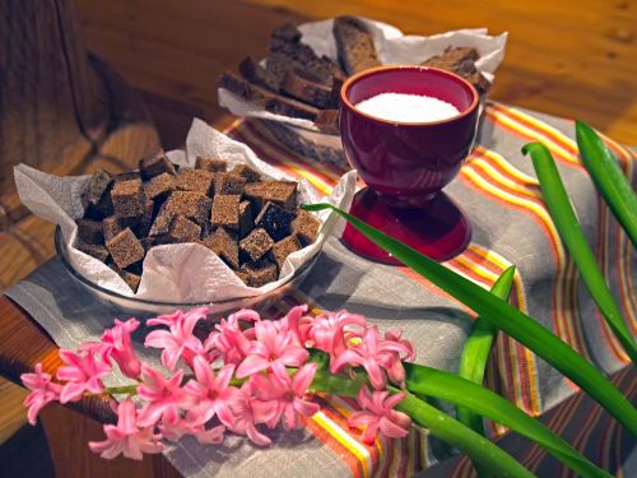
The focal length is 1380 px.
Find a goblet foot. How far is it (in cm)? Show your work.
Pixel: (409, 227)
Endpoints: (347, 224), (470, 231)
Span in the image = √((470 − 347)² + (231 − 224)²) = 123 px
Actual span ≈ 9.0 cm
Distance from the camera = focal length × actual span ÷ span in the image = 1380 × 9.0 ÷ 123 = 101.0 cm
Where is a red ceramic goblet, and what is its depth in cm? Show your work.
Pixel: (409, 162)
Endpoints: (404, 68), (412, 246)
Span in the image = √((412 − 404)² + (246 − 68)²) = 178 px
Actual span ≈ 12.7 cm
Distance from the camera = focal length × actual span ÷ span in the image = 1380 × 12.7 ÷ 178 = 98.5 cm
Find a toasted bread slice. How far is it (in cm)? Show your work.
Pixel: (266, 97)
Endpoints: (219, 79), (315, 117)
Span in the image = √((315 − 219)² + (117 − 79)²) = 103 px
Actual span ≈ 8.1 cm
Distance from the camera = focal length × actual span ÷ span in the image = 1380 × 8.1 ÷ 103 = 108.5 cm
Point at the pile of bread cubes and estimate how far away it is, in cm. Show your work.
Pixel: (193, 217)
Endpoints: (85, 212), (320, 224)
Span in the image = √((320 − 85)² + (224 − 212)²) = 235 px
Actual span ≈ 15.9 cm
Distance from the camera = focal length × actual span ÷ span in the image = 1380 × 15.9 ÷ 235 = 93.4 cm
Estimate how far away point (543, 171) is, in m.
1.027
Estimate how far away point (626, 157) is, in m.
1.110
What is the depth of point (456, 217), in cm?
101.9
